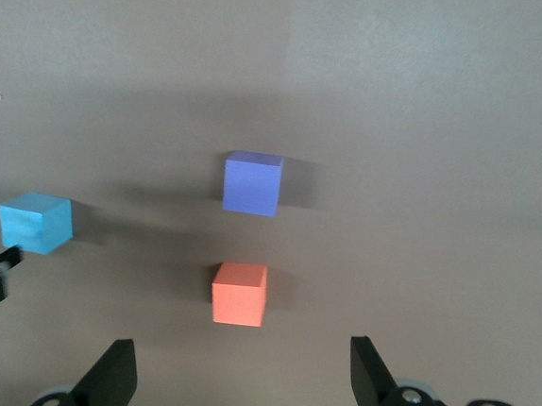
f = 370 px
(1) A vertical line starts at the photo's centre and slides sideways. To cross the blue block near 35,219 before reaching a side edge, which way should it slide, left or right?
Solution: left
(2) Which side of the orange block near 239,284 needs a block so the blue block near 35,219 can't slide sideways into it, left or right, from the camera's view?
Solution: left
